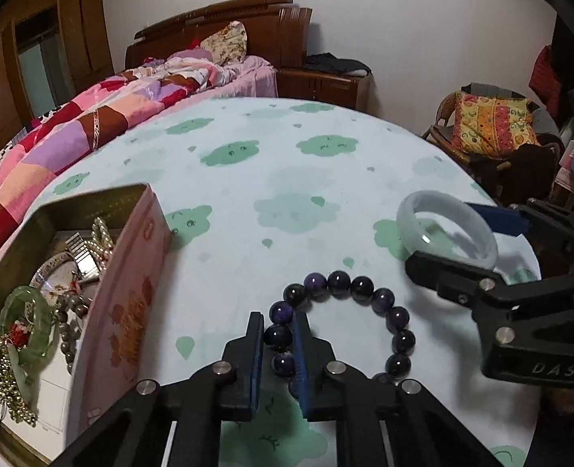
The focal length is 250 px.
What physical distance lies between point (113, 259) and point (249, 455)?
115 millimetres

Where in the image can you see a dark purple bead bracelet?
(353, 288)

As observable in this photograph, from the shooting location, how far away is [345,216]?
18.7 cm

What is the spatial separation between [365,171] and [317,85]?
1371 millimetres

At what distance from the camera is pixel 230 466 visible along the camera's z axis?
0.236 ft

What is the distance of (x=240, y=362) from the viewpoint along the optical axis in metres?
0.078

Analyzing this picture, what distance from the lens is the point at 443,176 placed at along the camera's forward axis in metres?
0.221

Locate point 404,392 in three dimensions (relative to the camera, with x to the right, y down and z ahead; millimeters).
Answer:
(38, 48, 59)

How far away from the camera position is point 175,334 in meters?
0.121

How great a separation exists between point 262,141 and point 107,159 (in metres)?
0.220

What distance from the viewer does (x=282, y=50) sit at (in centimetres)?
131.7

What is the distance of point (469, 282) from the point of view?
83mm

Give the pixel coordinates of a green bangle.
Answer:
(25, 324)

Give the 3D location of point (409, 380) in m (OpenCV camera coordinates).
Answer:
(0.041, 0.047, 0.063)

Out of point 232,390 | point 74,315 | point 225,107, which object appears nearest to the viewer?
point 232,390

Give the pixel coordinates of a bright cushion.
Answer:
(490, 126)

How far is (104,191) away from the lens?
0.490 feet

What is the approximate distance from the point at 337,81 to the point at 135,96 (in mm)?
1073

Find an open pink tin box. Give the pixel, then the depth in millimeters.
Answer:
(127, 300), 108 millimeters

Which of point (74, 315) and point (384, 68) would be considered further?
point (384, 68)
